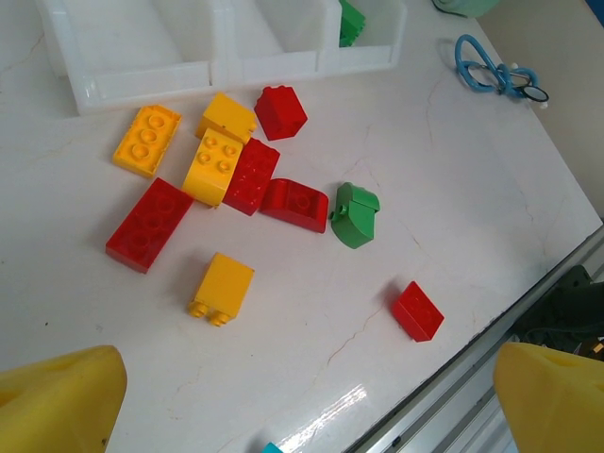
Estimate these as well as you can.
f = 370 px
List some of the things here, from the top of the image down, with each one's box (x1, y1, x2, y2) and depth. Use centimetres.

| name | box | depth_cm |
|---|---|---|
| white plastic tray | [36, 0, 407, 114] | 32.0 |
| green toy brick | [340, 0, 365, 47] | 44.2 |
| blue cable | [455, 34, 539, 98] | 60.8 |
| red toy brick | [255, 86, 308, 141] | 34.1 |
| yellow toy brick | [195, 92, 257, 144] | 31.0 |
| yellow toy brick | [113, 106, 181, 177] | 29.2 |
| yellow toy brick | [182, 128, 243, 207] | 27.6 |
| red toy brick | [223, 138, 280, 216] | 32.3 |
| red toy brick | [106, 178, 193, 274] | 25.2 |
| red toy brick | [260, 178, 328, 233] | 32.1 |
| green toy brick | [329, 182, 380, 249] | 33.7 |
| yellow toy brick | [188, 253, 255, 327] | 25.6 |
| red toy brick | [391, 281, 444, 343] | 34.1 |

